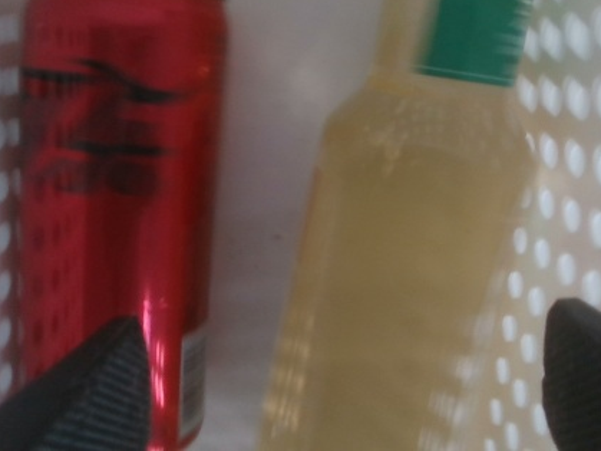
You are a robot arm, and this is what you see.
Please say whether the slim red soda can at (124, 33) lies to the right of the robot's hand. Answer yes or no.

no

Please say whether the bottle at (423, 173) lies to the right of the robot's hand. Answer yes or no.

yes

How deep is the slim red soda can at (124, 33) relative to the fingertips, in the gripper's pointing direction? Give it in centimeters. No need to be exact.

8 cm

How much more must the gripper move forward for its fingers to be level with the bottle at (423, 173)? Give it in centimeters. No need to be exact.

7 cm

